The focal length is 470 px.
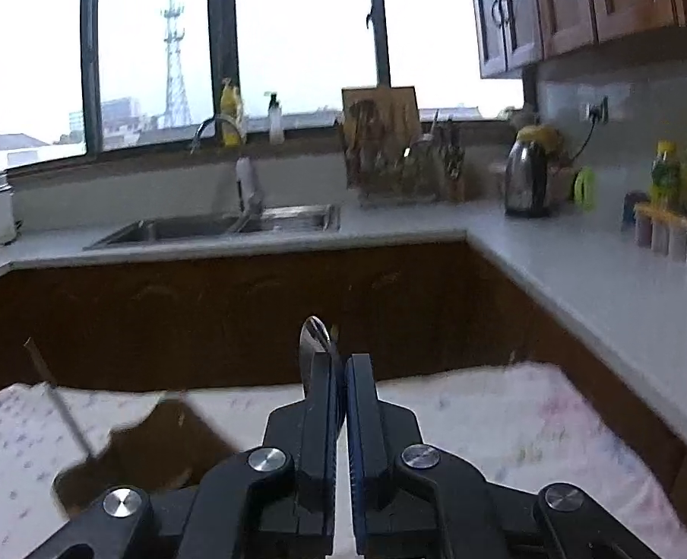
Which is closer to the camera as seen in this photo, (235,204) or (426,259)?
(426,259)

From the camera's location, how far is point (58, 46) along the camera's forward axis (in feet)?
5.139

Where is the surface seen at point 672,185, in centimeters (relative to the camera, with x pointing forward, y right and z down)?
(88.5, 77.9, -20.2)

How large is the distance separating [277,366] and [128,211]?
0.923m

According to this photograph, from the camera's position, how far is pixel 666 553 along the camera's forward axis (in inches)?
9.97

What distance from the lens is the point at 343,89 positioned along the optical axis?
4.833 ft

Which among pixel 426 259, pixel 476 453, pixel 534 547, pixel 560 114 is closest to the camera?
pixel 534 547

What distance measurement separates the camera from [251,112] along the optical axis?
66.58 inches

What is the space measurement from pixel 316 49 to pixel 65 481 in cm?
173.5

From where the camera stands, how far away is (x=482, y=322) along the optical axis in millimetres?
1078

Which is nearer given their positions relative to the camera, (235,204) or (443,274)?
(443,274)

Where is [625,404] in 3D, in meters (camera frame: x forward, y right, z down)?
(0.469, 0.335, 0.154)

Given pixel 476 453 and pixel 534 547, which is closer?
pixel 534 547

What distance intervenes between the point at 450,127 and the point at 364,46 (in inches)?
20.09

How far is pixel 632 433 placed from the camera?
0.452 meters

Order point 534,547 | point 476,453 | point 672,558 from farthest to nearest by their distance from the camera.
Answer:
point 476,453
point 672,558
point 534,547

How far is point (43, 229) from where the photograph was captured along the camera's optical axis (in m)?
1.651

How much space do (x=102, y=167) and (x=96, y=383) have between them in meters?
0.871

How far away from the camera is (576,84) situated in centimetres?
138.2

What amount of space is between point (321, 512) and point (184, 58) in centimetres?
190.7

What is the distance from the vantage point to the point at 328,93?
5.535 ft

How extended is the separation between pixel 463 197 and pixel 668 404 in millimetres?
1230

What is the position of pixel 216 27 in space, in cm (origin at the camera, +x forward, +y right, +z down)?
(158.3, -49.4, -97.5)
